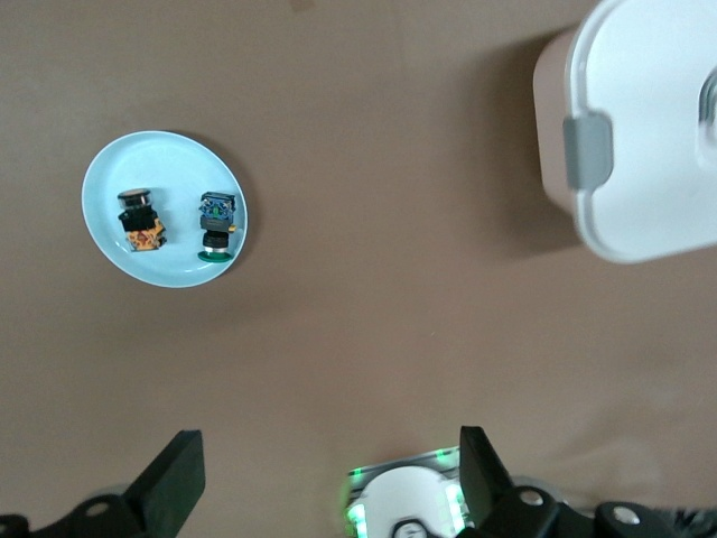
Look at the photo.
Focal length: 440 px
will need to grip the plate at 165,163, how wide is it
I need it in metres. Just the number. 0.183
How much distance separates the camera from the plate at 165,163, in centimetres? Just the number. 49.4
